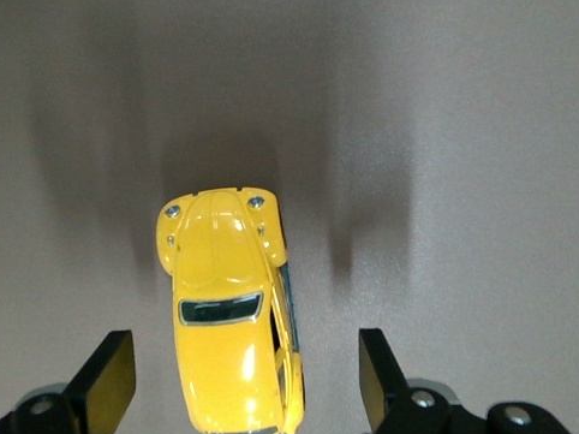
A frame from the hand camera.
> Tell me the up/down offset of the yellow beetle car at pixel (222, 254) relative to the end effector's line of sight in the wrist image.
Up 34 mm.
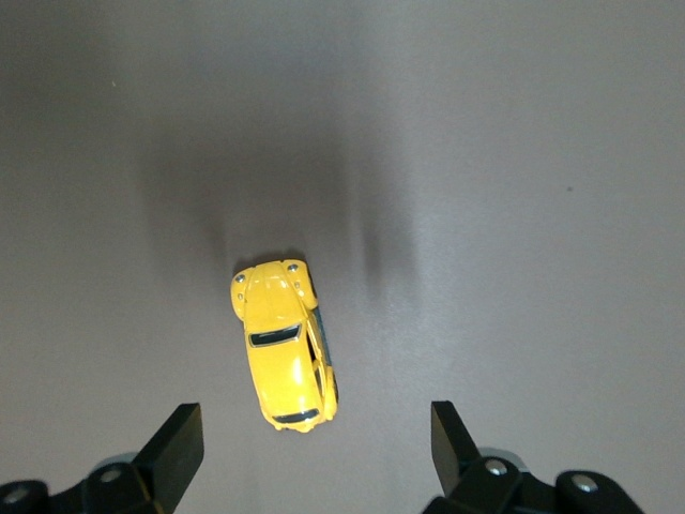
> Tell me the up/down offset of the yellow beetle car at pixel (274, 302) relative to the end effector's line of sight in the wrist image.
Up 30 mm.
